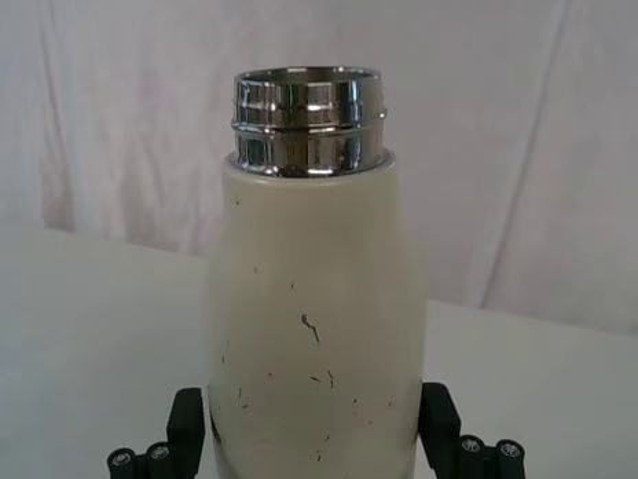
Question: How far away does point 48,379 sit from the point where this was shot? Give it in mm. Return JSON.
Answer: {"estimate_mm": 376}

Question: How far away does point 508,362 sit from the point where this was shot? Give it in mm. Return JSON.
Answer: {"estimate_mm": 404}

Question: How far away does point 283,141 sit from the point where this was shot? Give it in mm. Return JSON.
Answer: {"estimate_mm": 120}

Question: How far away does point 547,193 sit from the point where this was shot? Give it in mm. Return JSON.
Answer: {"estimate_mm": 469}

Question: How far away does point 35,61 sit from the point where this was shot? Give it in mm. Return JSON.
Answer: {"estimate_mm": 621}

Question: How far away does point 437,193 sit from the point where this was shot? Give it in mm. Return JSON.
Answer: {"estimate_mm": 501}

